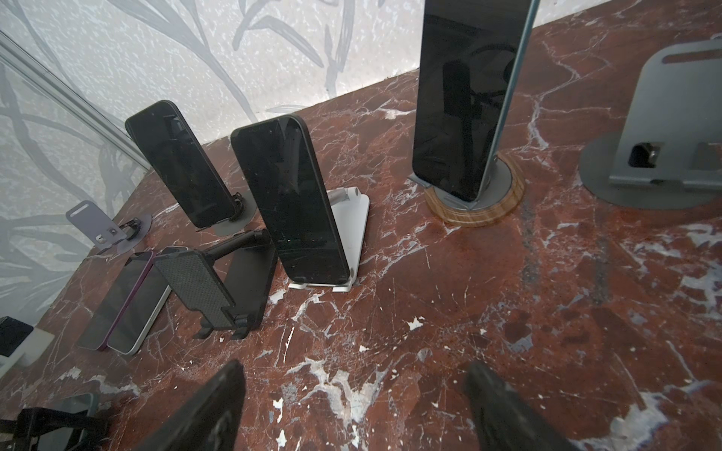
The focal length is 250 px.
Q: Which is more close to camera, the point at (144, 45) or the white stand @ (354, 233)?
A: white stand @ (354, 233)
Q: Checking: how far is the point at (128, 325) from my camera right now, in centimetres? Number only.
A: 35.6
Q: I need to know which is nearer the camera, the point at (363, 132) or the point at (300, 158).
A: point at (300, 158)
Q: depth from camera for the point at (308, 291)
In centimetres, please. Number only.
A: 27.9
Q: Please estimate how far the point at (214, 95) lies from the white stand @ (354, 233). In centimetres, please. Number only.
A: 50.7
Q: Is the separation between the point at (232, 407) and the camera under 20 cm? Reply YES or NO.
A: YES
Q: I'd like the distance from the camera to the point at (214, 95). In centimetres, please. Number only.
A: 56.7
